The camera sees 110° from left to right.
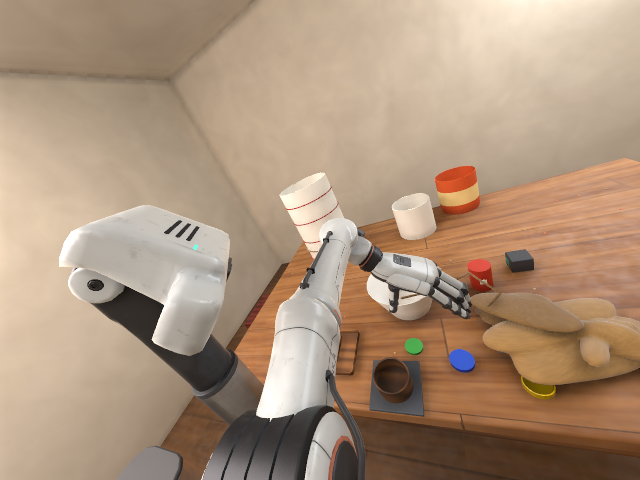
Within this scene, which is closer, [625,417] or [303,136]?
[625,417]

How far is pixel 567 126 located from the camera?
1.74m

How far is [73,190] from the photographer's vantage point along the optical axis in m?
1.55

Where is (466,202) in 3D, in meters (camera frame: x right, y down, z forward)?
(0.769, -0.197, 1.178)

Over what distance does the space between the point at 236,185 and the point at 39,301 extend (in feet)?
6.46

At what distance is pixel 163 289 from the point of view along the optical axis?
0.535 feet

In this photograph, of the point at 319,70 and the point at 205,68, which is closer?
the point at 319,70

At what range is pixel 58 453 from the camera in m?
1.25

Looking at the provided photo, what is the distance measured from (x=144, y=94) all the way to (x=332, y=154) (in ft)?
6.15

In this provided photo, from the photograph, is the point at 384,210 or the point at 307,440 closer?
the point at 307,440

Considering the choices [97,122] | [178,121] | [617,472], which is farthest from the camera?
[178,121]

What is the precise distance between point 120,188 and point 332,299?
2261 millimetres

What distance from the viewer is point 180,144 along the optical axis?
2.35 metres

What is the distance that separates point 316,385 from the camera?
0.650 feet

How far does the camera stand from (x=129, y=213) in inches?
7.19

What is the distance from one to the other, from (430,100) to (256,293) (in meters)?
2.69

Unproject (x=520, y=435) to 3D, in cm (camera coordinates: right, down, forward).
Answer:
(43.2, 42.2, 48.4)

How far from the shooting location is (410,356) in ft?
2.27

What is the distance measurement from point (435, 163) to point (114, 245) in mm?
2434

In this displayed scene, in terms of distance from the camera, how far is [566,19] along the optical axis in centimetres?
146.8

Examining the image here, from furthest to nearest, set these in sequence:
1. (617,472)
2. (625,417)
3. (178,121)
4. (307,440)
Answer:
1. (178,121)
2. (617,472)
3. (625,417)
4. (307,440)

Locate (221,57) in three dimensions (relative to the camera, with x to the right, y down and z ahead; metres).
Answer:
(-0.940, -1.741, 2.140)

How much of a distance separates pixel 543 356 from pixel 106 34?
2.70 meters
